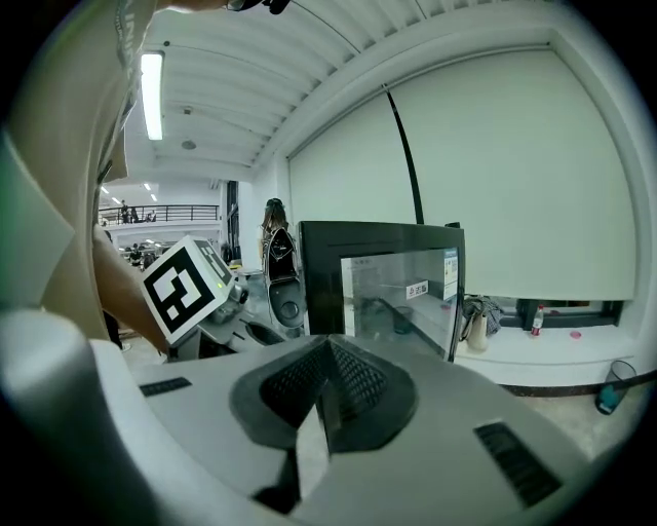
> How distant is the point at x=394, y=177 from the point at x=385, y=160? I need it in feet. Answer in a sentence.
The straight-line distance between the point at x=385, y=160 and the point at x=394, y=177 is 0.6 feet.
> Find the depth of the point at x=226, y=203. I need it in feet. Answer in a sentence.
The distance from the camera to the point at x=226, y=203 is 20.1 feet.
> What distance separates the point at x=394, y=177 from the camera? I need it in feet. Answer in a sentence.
Looking through the camera, the point at x=394, y=177 is about 3.7 feet away.
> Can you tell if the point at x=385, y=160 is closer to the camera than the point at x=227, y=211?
yes
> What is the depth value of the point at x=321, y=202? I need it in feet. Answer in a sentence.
From the lens, the point at x=321, y=202 is about 5.8 feet away.
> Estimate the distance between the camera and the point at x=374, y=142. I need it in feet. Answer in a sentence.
The point at x=374, y=142 is at a depth of 3.9 feet.
